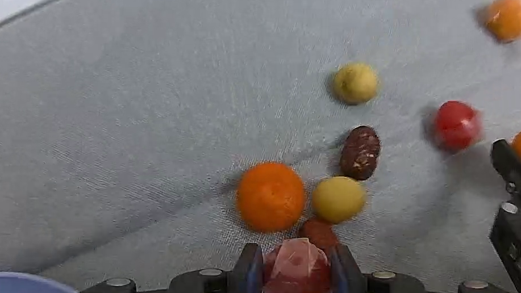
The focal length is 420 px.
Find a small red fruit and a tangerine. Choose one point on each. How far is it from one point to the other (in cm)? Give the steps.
Small red fruit: pixel (458, 122), depth ≈ 24.3 cm
Tangerine: pixel (271, 192), depth ≈ 21.0 cm
Difference across the image ≈ 11.6 cm
Depth difference = 24.3 - 21.0 = 3.3 cm
Straight-line distance = √(difference across the image² + depth difference²) = √(11.6² + 3.3²) = 12.1 cm
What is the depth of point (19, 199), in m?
0.21
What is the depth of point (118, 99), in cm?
24.4
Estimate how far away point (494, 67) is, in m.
0.29
